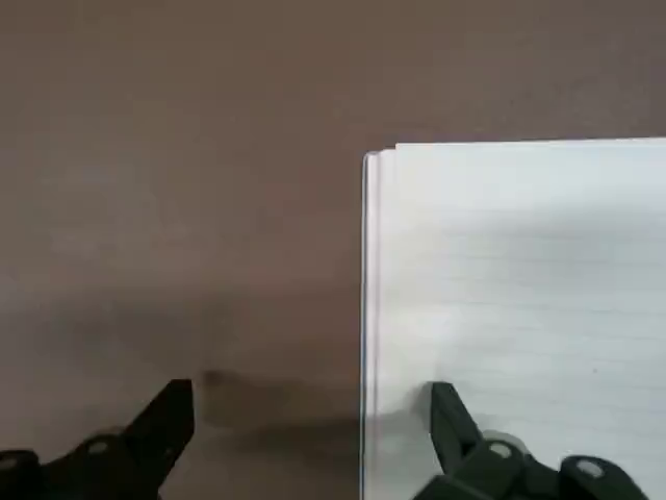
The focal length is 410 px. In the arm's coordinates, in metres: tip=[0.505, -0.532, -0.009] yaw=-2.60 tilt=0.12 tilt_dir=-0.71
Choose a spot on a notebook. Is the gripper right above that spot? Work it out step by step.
Notebook: pixel (520, 311)
Going straight down, the gripper lands at: (313, 386)
Gap right in the picture ≈ 0.073 m
Gap up in the picture ≈ 0.031 m
Picture right, in the arm's axes = (cos(yaw), sin(yaw)) = (cos(-2.60), sin(-2.60)) = (-0.857, -0.516)
Picture up, in the arm's axes = (-sin(yaw), cos(yaw)) = (0.516, -0.857)
Move = gap right · picture right + gap up · picture up = 0.073 · (-0.857, -0.516) + 0.031 · (0.516, -0.857) = (-0.047, -0.064) m
Goal = tip + move = (0.505, -0.532) + (-0.047, -0.064) = (0.458, -0.596) m
Length of the move = √((-0.047)² + (-0.064)²) = 0.079 m
Lined up (within 0.02 m)? 0.079 ≥ 0.02, so no
